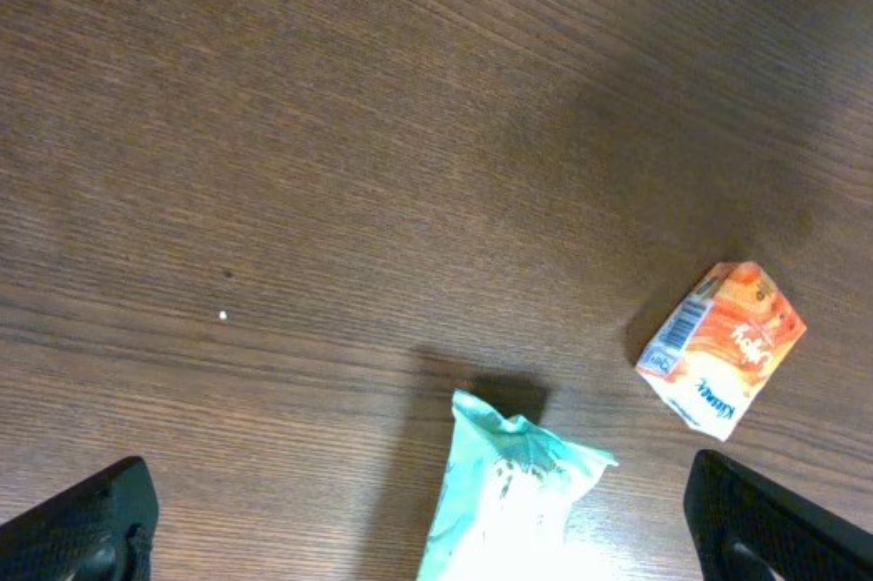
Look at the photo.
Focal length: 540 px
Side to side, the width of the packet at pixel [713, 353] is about 5.5 centimetres.
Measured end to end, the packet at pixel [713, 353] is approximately 8.0 centimetres.
